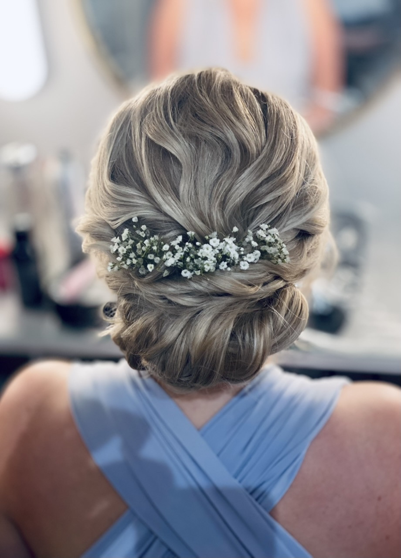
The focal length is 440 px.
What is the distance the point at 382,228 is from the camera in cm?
132

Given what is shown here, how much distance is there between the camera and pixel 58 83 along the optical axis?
137cm

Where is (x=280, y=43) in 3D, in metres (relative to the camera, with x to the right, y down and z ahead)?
(0.21, -0.63, 1.19)

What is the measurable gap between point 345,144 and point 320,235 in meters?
0.85

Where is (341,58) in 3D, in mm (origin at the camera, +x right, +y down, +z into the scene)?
(366, -571, 1149)

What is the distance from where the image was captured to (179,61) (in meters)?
1.26

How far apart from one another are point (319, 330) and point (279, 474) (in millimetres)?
463

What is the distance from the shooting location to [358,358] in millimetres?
901

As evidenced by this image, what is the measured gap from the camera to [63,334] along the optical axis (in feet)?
3.42

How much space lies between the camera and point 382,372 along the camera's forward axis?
3.00 feet

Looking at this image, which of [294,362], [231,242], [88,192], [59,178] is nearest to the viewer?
[231,242]

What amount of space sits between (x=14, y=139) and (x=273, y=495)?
4.52 feet

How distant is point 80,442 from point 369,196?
1089 mm

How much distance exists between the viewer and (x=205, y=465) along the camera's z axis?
0.57 m

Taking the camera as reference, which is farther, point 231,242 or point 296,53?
point 296,53

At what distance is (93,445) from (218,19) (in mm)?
1117

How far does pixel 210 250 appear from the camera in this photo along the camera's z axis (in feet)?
1.48

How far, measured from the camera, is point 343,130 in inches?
48.6

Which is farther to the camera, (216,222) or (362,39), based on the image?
(362,39)

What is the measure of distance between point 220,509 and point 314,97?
106 centimetres

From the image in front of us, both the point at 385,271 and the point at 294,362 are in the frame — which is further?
the point at 385,271

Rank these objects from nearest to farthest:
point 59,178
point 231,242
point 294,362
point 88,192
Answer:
point 231,242
point 88,192
point 294,362
point 59,178

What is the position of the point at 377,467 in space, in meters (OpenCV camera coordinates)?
(0.23, 0.25, 0.58)
